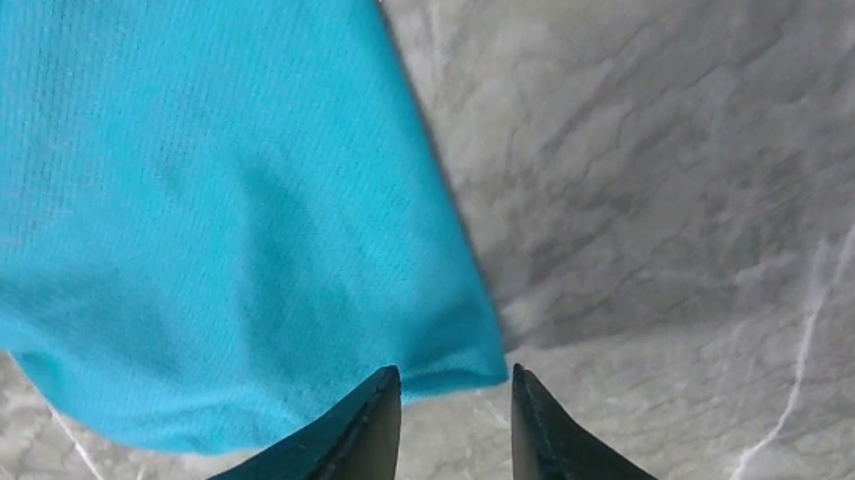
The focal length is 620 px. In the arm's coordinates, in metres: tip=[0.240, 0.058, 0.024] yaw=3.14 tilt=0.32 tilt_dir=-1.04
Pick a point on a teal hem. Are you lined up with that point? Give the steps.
Teal hem: at (460, 375)
Going straight down, the gripper lands at: (462, 353)
Error right in the picture ≈ -0.001 m
Error up in the picture ≈ -0.007 m
Picture right, in the arm's axes = (cos(yaw), sin(yaw)) = (cos(3.14), sin(3.14)) = (-1.000, 0.002)
Picture up, in the arm's axes = (-sin(yaw), cos(yaw)) = (-0.002, -1.000)
Move = error right × picture right + error up × picture up = -0.001 × (-1.000, 0.002) + (-0.007) × (-0.002, -1.000) = (0.001, 0.007) m
Goal = tip + move = (0.240, 0.058) + (0.001, 0.007) = (0.241, 0.065) m
Distance to move = √(0.001² + 0.007²) = 0.007 m
Lined up (within 0.02 m)? 0.007 < 0.02, so yes
